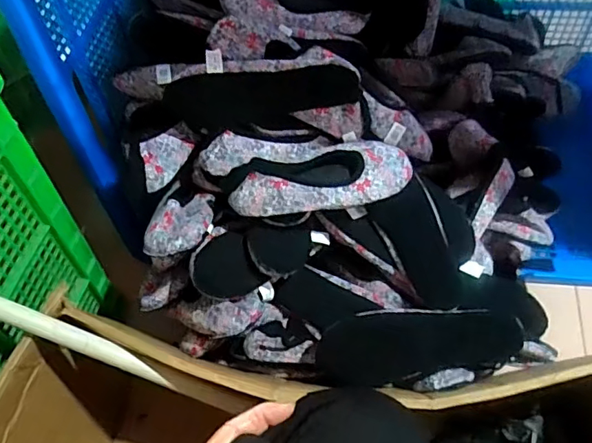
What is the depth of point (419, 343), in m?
0.68
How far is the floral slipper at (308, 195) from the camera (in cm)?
73.3
